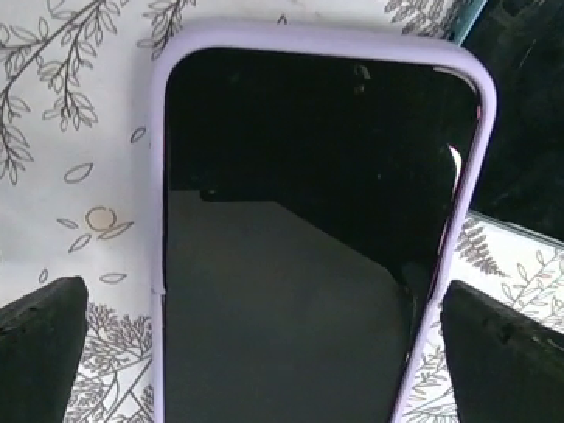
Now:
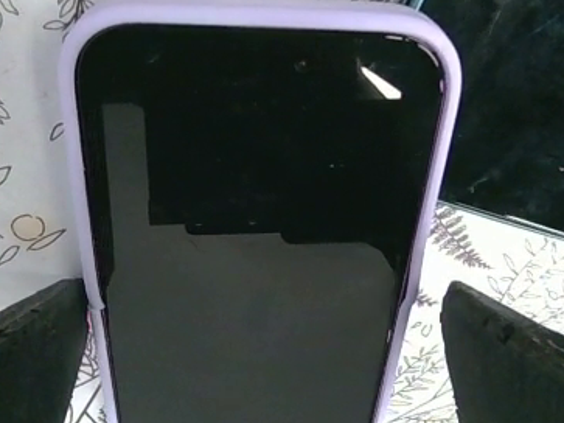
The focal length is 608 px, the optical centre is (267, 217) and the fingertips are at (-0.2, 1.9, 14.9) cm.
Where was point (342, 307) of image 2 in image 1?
[376, 301]
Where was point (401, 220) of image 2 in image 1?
[433, 227]
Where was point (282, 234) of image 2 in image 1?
[326, 233]
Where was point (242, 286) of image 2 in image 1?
[289, 279]
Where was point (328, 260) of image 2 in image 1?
[367, 258]
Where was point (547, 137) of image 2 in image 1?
[563, 160]
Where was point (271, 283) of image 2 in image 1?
[315, 277]
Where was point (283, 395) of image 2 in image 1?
[315, 380]
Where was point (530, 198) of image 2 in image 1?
[545, 213]
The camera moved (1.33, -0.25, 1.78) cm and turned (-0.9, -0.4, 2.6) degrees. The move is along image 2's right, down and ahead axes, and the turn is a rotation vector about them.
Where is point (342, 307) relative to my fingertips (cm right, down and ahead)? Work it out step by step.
Match in image 1: (376, 301)
Lens distortion: small
Corrected for the turn = (376, 301) rotated by (0.9, 0.4, -2.6) degrees = (384, 286)
Shift in x = 384 - 342 = 42 px
Pixels from centre = 384 - 267 = 117 px
Depth = (focal length * move right - pixels from centre * move ahead) / shift = (608 * 1.33 - 117 * 1.78) / 42 = (808.64 - 208.26) / 42 = 600.38 / 42 = 14.3 cm
Right of the camera = (x - centre x) * depth / focal length = (342 - 267) * 14.3 / 608 = 1.8 cm
Down from the camera = (y - centre y) * depth / focal length = (307 - 217) * 14.3 / 608 = 2.1 cm
Offset = (right, down, depth) - fingertips = (1.8, 2.1, 14.3) - (-0.2, 1.9, 14.9) = (2.0, 0.2, -0.6) cm
Would the fingertips close on that exact spot? yes
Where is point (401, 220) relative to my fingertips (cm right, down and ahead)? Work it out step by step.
Match in image 1: (433, 227)
Lens distortion: small
Corrected for the turn = (433, 227) rotated by (0.9, 0.4, -2.6) degrees = (438, 210)
Shift in x = 438 - 401 = 37 px
Pixels from centre = 438 - 267 = 171 px
Depth = (focal length * move right - pixels from centre * move ahead) / shift = (608 * 1.33 - 171 * 1.78) / 37 = (808.64 - 304.38) / 37 = 504.26 / 37 = 13.6 cm
Right of the camera = (x - centre x) * depth / focal length = (401 - 267) * 13.6 / 608 = 3.0 cm
Down from the camera = (y - centre y) * depth / focal length = (220 - 217) * 13.6 / 608 = 0.1 cm
Offset = (right, down, depth) - fingertips = (3.0, 0.1, 13.6) - (-0.2, 1.9, 14.9) = (3.2, -1.8, -1.3) cm
Would the fingertips close on that exact spot? no
